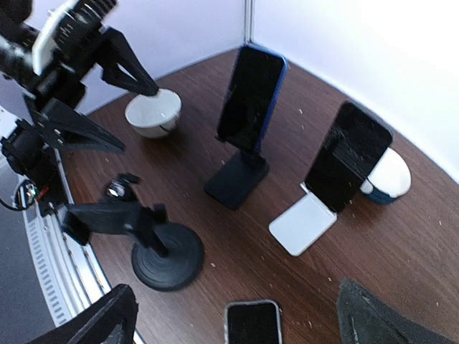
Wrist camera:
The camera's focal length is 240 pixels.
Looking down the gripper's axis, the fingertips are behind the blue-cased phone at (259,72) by 259 mm.
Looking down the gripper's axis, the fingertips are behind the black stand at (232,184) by 317 mm.
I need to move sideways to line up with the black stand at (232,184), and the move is 5 mm left.
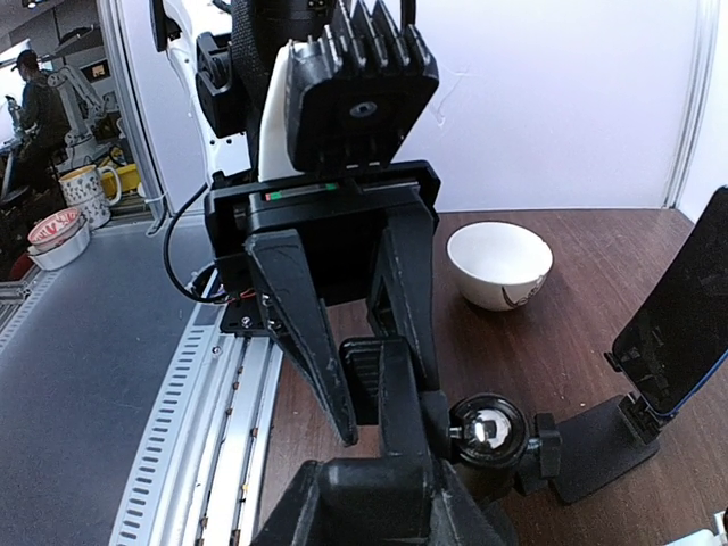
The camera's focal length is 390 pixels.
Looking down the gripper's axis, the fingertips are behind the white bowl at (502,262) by 349 mm.
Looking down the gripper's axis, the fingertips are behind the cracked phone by 95 mm.
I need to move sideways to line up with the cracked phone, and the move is 193 mm right.
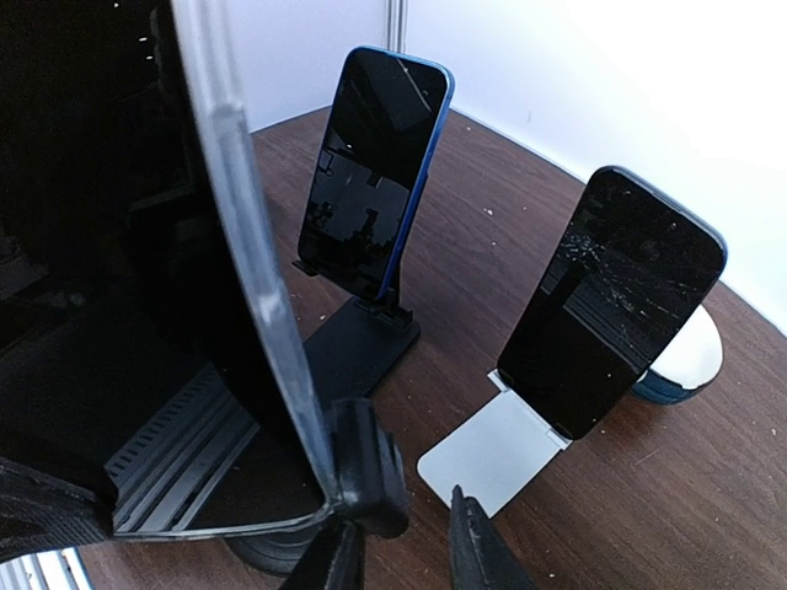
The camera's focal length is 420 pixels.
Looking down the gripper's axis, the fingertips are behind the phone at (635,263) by 91 mm.
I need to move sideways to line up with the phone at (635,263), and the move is 101 mm right.
